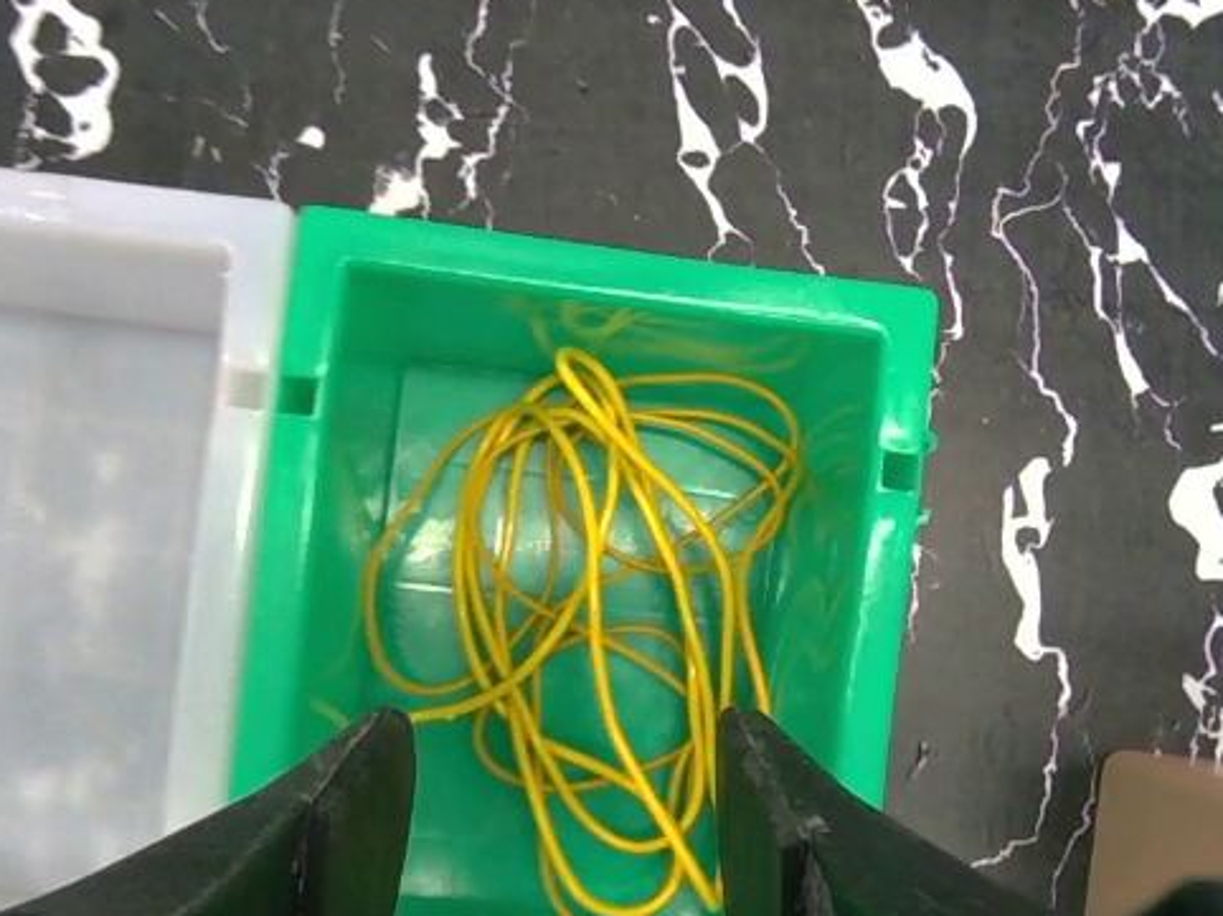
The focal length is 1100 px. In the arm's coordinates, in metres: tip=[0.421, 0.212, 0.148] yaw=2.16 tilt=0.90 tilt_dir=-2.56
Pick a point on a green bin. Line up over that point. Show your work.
Green bin: at (300, 615)
Where the gripper would land: (569, 686)
Gap right in the image ~ -0.048 m
Gap up in the image ~ 0.016 m
Image right, in the arm's axes = (cos(yaw), sin(yaw)) = (cos(2.16), sin(2.16)) = (-0.556, 0.831)
Image up, in the arm's axes = (-sin(yaw), cos(yaw)) = (-0.831, -0.556)
Move = gap right * image right + gap up * image up = -0.048 * (-0.556, 0.831) + 0.016 * (-0.831, -0.556) = (0.013, -0.049) m
Target = tip + move = (0.421, 0.212) + (0.013, -0.049) = (0.434, 0.163) m
Distance to move = sqrt(0.013**2 + (-0.049)**2) = 0.051 m
Lined up to begin with (within 0.02 m)? 0.051 >= 0.02, so no
